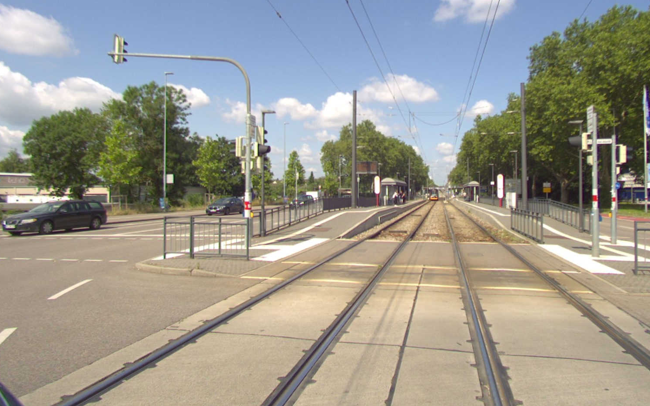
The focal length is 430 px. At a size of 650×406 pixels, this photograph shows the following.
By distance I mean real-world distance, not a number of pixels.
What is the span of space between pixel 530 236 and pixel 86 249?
1505 centimetres

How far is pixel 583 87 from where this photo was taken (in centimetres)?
3773

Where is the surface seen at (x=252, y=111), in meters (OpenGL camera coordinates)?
(-2.10, 2.59, -12.62)

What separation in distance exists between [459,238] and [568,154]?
4410 cm

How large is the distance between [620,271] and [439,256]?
374cm

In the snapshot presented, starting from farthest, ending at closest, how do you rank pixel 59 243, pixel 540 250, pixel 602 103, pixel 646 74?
pixel 602 103
pixel 646 74
pixel 59 243
pixel 540 250

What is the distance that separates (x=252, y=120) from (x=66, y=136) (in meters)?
54.5

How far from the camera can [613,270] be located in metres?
8.35

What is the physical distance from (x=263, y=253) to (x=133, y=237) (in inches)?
342

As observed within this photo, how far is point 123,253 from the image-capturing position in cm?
1248

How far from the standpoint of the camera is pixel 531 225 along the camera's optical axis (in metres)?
14.7

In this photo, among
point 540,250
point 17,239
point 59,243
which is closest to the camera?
point 540,250

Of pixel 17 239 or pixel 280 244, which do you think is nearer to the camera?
pixel 280 244

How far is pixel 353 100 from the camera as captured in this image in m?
31.3

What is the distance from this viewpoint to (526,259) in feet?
32.4

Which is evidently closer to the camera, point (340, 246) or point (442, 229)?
point (340, 246)

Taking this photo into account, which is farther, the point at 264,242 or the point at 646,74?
the point at 646,74

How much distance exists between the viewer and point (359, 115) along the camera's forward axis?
3113 centimetres

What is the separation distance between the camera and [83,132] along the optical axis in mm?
55246

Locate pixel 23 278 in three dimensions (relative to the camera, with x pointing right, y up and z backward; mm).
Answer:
(-5792, -1406, -8731)

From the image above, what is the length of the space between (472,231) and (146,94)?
4928cm

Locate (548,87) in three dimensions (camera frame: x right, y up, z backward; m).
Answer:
(23.59, 11.82, -44.02)

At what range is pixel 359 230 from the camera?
19.0m
